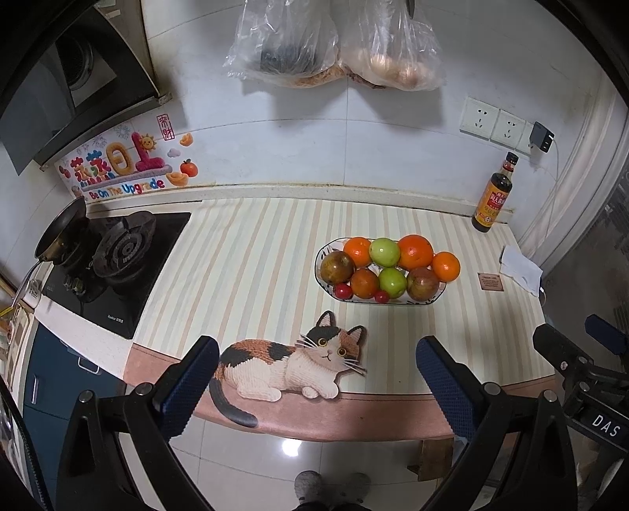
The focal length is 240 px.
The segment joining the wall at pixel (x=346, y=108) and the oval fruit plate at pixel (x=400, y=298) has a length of 41 centimetres.
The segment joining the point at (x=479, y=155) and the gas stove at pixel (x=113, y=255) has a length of 103 centimetres.
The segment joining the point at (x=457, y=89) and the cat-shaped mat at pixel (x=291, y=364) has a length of 64 centimetres.
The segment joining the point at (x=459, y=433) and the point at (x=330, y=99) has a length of 55 centimetres.
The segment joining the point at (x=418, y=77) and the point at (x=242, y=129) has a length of 41 centimetres.
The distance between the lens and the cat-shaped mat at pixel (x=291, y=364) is 39 centimetres.
